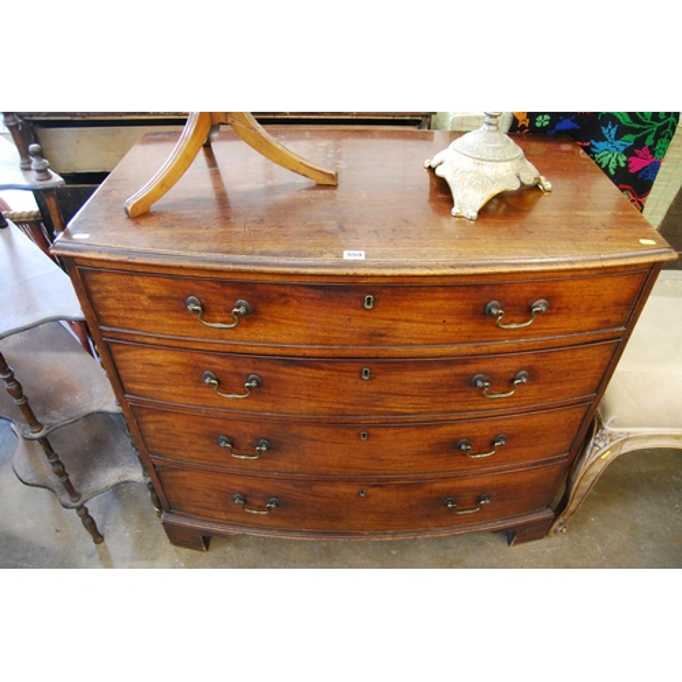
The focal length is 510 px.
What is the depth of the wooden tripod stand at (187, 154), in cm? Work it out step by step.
Edge pixels: (123, 208), (337, 175)
True size ≈ 39.4 cm
Apparent size = √((337 - 123)² + (208 - 175)²) = 217 px
Distance from the camera = focal length · true size / apparent size = 510 · 39.4 / 217 = 92.6 cm
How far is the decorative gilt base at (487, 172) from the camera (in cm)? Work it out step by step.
Edge pixels: (487, 112), (545, 192)
True size ≈ 18.3 cm
Apparent size = √((545 - 487)² + (192 - 112)²) = 99 px
Distance from the camera = focal length · true size / apparent size = 510 · 18.3 / 99 = 94.3 cm
